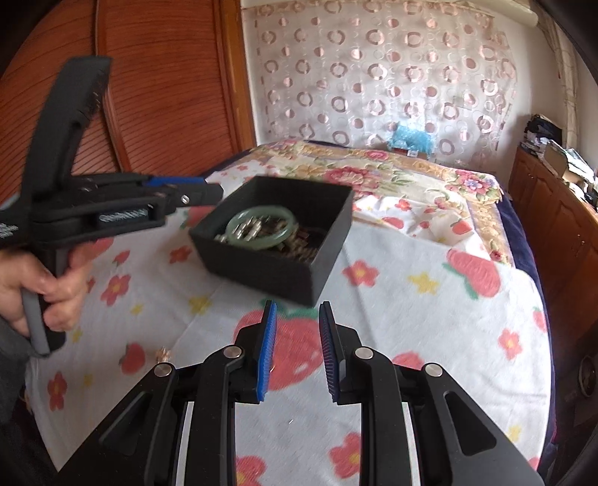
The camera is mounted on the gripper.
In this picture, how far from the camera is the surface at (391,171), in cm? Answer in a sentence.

In camera coordinates, the surface at (391,171) has a depth of 104 cm.

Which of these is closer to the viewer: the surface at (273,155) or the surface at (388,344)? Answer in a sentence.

Of the surface at (388,344) and the surface at (273,155), the one nearer the lens is the surface at (388,344).

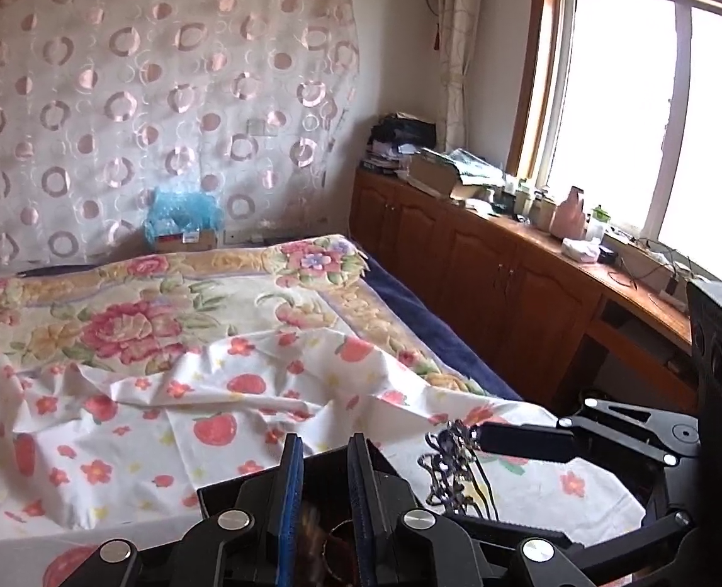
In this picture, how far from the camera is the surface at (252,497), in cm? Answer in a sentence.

In camera coordinates, the surface at (252,497) has a depth of 8 cm.

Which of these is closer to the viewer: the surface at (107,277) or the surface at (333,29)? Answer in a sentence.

Of the surface at (333,29) and the surface at (107,277), the one nearer the lens is the surface at (107,277).

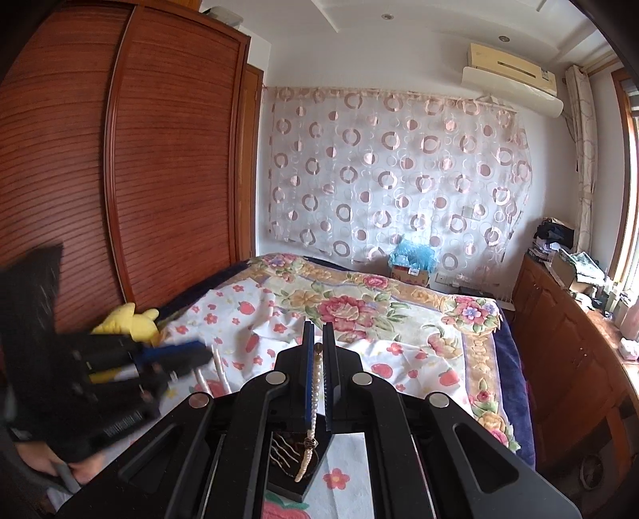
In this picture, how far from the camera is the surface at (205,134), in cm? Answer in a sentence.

In camera coordinates, the surface at (205,134) has a depth of 95 cm.

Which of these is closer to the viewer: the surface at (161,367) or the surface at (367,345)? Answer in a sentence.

Of the surface at (367,345) and the surface at (161,367), the one nearer the lens is the surface at (161,367).

